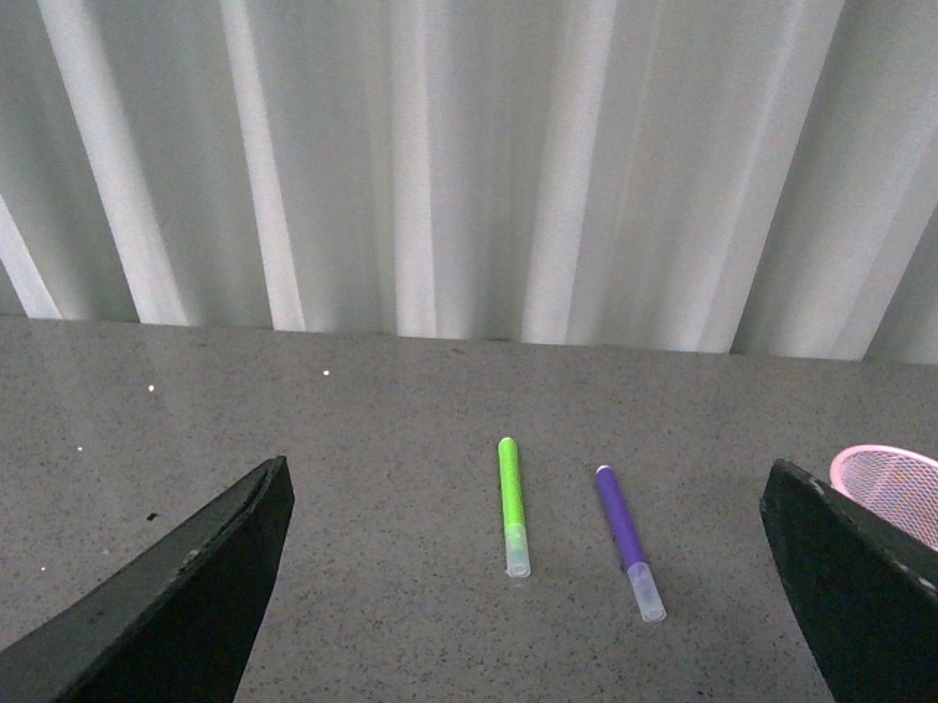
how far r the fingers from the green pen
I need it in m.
About 0.356 meters from the green pen.
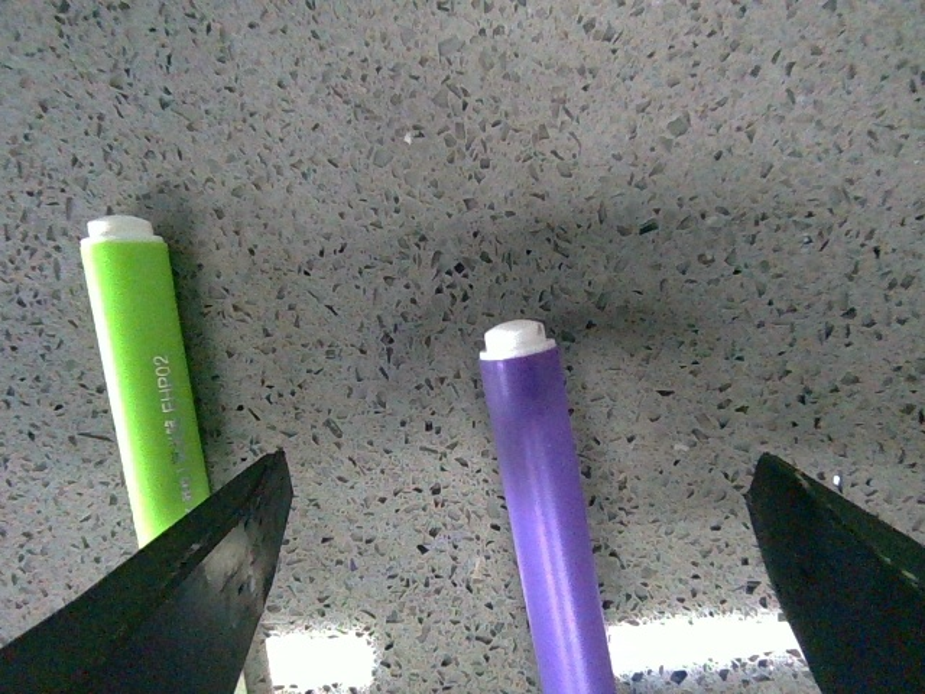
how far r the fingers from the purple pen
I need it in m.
About 0.014 meters from the purple pen.
